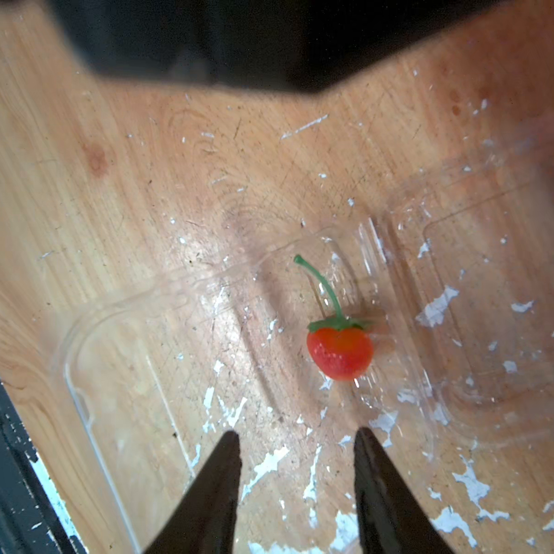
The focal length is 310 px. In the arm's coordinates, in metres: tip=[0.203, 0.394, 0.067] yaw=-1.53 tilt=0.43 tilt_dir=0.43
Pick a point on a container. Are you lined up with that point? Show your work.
Container: at (531, 275)
Where the gripper would land: (321, 381)
Error right in the picture ~ 0.085 m
Error up in the picture ~ 0.048 m
Picture right, in the arm's axes = (cos(yaw), sin(yaw)) = (cos(-1.53), sin(-1.53)) = (0.041, -0.999)
Picture up, in the arm's axes = (-sin(yaw), cos(yaw)) = (0.999, 0.041)
Move = error right * picture right + error up * picture up = 0.085 * (0.041, -0.999) + 0.048 * (0.999, 0.041) = (0.051, -0.083) m
New position = tip + move = (0.203, 0.394) + (0.051, -0.083) = (0.254, 0.311) m
Distance to move = sqrt(0.051**2 + (-0.083)**2) = 0.097 m
Lined up (within 0.02 m)? 0.097 >= 0.02, so no
